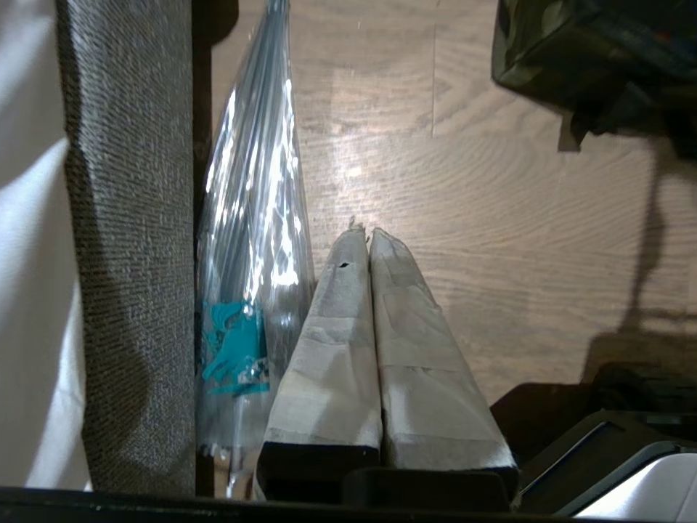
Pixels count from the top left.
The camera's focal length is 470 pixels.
Query: Compare the grey sofa at [129, 255] with pixel [668, 343]: which one is closer to the camera?
Result: the grey sofa at [129, 255]
Query: Tell me how far into the scene pixel [386, 128] sits, measured from the camera.
Result: approximately 562 mm
Query: Say the depth of pixel [588, 307].
Result: approximately 580 mm
Query: Are the camera and pixel [94, 169] separated by more than 110 mm? Write 1 for yes and 0 for no.
Result: 1
Query: What depth would a depth sensor at the camera report for pixel [200, 330]?
Result: approximately 481 mm
